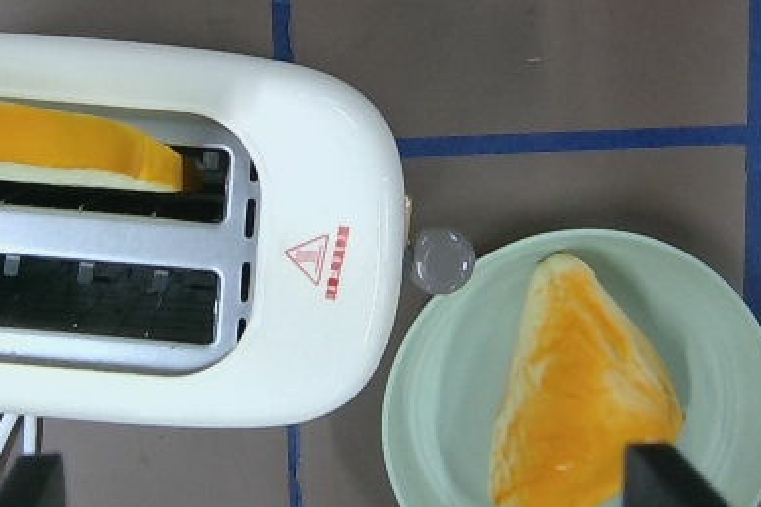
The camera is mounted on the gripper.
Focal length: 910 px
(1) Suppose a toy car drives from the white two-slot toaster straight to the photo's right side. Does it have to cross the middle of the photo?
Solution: yes
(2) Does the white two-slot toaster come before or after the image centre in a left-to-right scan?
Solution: before
